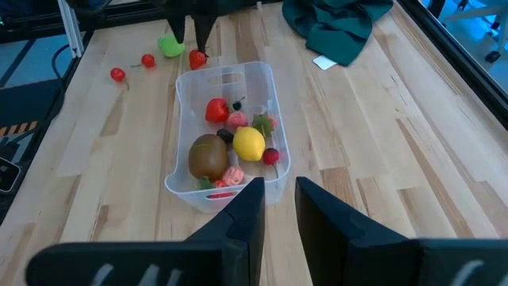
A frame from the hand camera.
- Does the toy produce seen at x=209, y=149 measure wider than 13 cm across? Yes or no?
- No
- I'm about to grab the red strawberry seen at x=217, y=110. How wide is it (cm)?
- That'd be about 3.5 cm.
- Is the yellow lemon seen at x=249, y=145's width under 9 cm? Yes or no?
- Yes
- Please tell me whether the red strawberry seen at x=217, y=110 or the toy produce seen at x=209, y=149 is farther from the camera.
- The red strawberry sits farther back.
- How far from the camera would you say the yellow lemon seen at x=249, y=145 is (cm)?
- Roughly 34.1 cm from the viewpoint.
